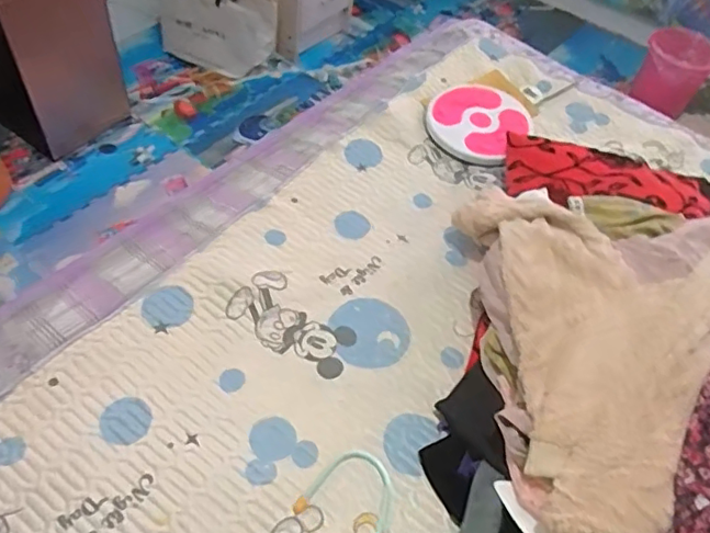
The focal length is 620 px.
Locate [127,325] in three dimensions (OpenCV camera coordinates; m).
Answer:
(-0.394, 0.102, 1.080)

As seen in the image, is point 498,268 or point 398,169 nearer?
point 498,268

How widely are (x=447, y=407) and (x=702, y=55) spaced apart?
169.9 cm

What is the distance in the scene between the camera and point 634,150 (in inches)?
57.29

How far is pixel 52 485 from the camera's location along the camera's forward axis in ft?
2.980

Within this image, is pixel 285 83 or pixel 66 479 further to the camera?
pixel 285 83

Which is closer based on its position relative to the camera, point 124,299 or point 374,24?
point 124,299

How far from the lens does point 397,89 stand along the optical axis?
4.925 ft

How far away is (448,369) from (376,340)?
0.451ft

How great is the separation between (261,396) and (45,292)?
44.2cm

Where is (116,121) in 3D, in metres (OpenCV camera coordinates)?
(-0.784, -0.479, 2.042)

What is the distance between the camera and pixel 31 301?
3.632 ft

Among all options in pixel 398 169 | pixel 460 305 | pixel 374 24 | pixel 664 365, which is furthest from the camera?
pixel 374 24

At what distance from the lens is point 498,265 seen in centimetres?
105.9

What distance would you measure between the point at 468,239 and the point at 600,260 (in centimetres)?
29.6

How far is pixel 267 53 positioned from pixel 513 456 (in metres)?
1.694

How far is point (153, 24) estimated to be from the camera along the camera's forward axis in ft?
6.935

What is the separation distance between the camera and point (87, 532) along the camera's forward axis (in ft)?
2.878

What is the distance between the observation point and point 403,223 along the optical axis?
4.208 feet

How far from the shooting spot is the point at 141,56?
2.086 m

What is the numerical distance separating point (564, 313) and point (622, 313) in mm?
83

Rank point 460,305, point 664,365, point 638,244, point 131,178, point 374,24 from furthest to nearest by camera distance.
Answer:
1. point 374,24
2. point 131,178
3. point 460,305
4. point 638,244
5. point 664,365

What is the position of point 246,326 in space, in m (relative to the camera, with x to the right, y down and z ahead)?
(-0.194, 0.107, 1.111)
